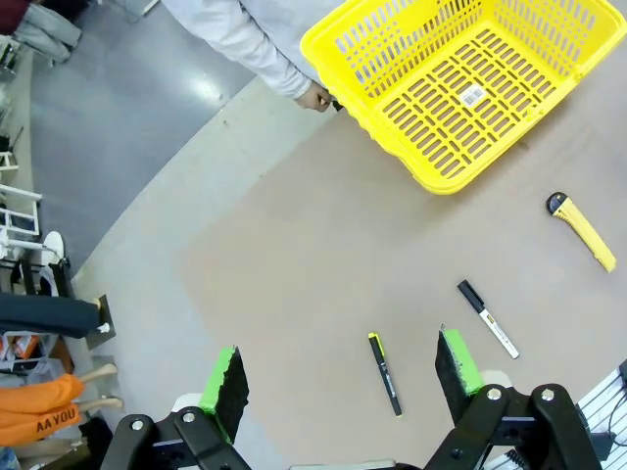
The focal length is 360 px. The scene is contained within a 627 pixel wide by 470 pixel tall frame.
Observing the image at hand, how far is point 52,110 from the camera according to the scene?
8.982ft

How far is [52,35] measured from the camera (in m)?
2.475

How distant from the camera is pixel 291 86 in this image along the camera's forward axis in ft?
2.354

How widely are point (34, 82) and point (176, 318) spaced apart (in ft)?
12.905

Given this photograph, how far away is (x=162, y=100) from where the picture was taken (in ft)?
6.720

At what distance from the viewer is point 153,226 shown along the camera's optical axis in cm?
189.2

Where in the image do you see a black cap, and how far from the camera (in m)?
(471, 295), 0.444 m

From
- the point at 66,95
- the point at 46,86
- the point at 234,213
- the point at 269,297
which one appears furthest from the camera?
the point at 46,86

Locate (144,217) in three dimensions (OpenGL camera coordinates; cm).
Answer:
(-98.4, 12.0, -193.3)

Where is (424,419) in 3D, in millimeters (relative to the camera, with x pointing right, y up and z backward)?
(166, -265, -453)

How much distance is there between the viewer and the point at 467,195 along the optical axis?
0.470m

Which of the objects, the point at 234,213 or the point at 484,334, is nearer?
the point at 484,334

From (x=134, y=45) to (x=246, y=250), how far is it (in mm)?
2684

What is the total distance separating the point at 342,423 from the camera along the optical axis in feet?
1.635

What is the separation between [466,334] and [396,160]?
275 millimetres

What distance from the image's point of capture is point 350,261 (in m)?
0.526

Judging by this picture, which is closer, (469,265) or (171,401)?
(469,265)

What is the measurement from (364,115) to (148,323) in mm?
1865

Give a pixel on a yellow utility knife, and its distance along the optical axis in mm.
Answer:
(583, 228), 388 mm

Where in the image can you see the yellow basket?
[461,84]
